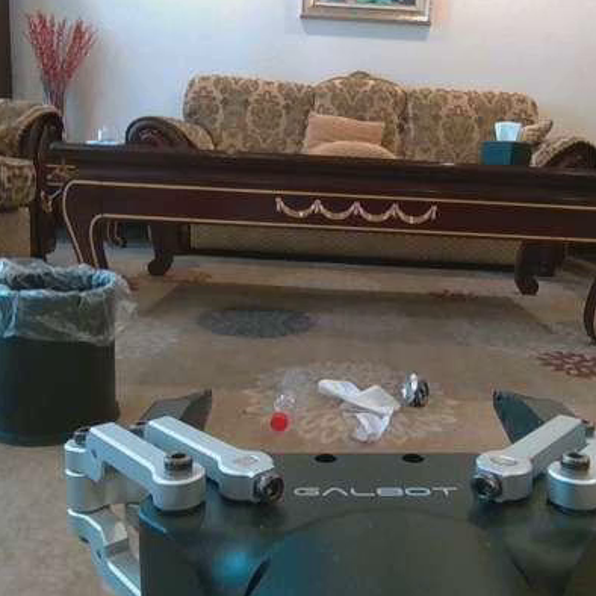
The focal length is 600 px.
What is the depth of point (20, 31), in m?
3.687
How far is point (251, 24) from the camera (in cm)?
366.6
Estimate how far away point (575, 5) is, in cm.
361.9
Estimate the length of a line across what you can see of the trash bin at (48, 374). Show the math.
Physical size ≈ 32.2 cm
Edge pixels: (45, 443), (54, 268)
Apparent size = √((54 − 45)² + (443 − 268)²) = 175 px
